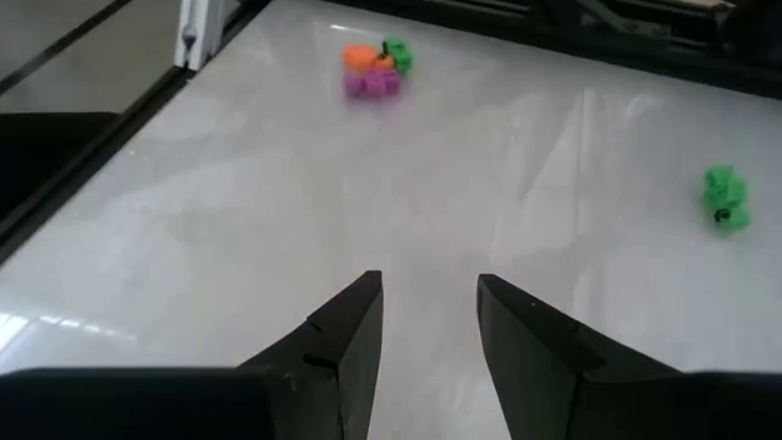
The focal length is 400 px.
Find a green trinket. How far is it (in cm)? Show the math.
Pixel: (723, 197)
Endpoints: (721, 165), (729, 231)
Size in pixels = √((729 - 721)² + (231 - 165)²) = 66 px
Actual size ≈ 3.6 cm
Depth = focal length · actual size / size in pixels = 400 · 3.6 / 66 = 21.8 cm
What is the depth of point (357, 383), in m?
0.072
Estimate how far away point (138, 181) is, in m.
0.211
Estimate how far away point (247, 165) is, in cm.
22.0
